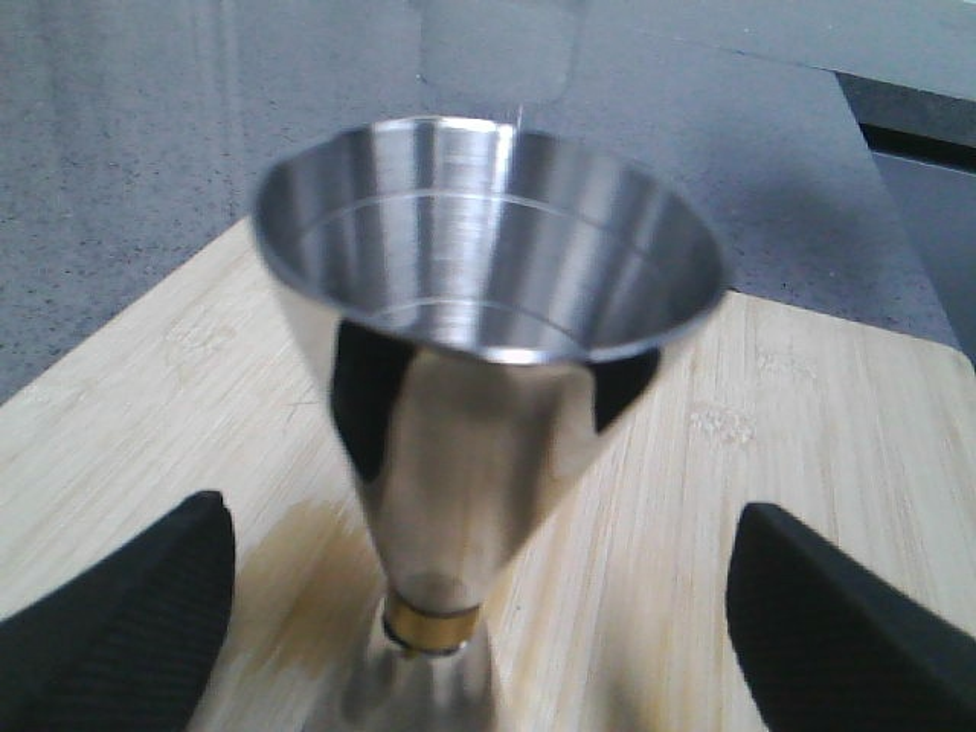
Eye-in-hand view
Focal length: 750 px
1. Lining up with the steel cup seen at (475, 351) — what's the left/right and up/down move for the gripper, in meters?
Left by 0.001 m, up by 0.050 m.
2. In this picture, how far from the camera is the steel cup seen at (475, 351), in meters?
~0.059 m.
